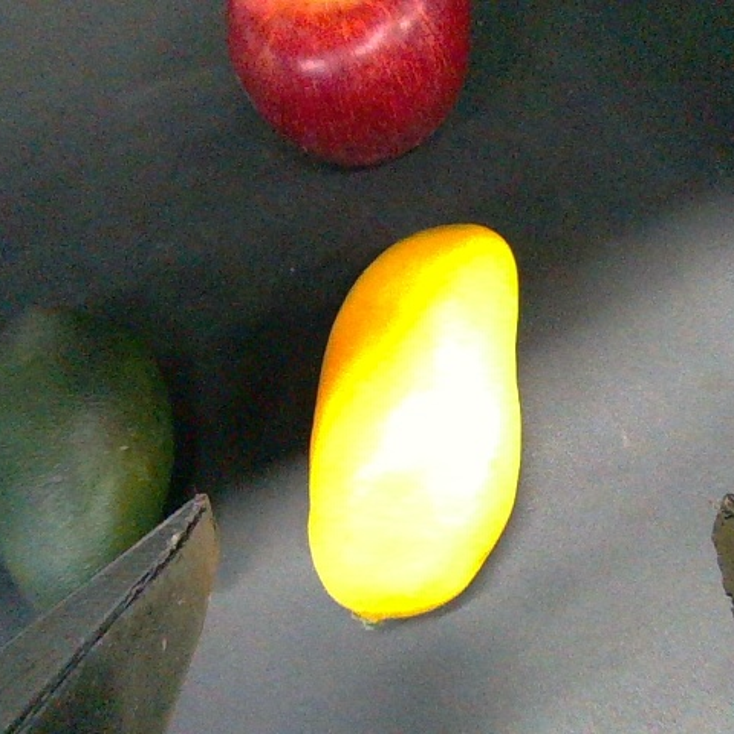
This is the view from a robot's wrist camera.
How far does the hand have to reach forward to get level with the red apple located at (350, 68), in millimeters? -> 118 millimeters
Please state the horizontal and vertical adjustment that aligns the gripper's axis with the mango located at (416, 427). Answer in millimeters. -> Left: 4 millimeters, down: 20 millimeters
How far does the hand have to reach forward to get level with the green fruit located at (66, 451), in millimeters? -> 56 millimeters
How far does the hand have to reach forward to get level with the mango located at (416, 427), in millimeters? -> 53 millimeters
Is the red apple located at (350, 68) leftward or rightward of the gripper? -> Left
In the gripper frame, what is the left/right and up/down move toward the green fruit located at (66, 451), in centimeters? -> Left: 10.0 centimeters, down: 3.1 centimeters
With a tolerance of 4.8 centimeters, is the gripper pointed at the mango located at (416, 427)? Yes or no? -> Yes
